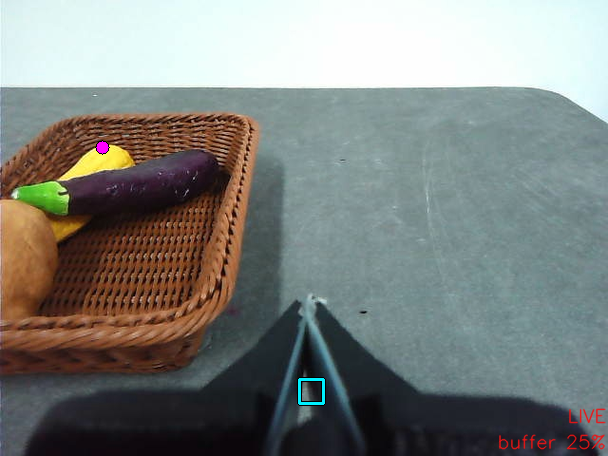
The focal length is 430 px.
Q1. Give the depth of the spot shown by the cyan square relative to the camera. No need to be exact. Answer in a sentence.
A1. The image puts the spot shown by the cyan square at a depth of 11 cm.

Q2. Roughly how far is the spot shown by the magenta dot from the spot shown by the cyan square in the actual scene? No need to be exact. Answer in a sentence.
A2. Between the spot shown by the magenta dot and the spot shown by the cyan square, the distance is 33 cm.

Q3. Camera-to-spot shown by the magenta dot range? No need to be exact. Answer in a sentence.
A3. From the viewpoint of this photo, the spot shown by the magenta dot is 36 cm away.

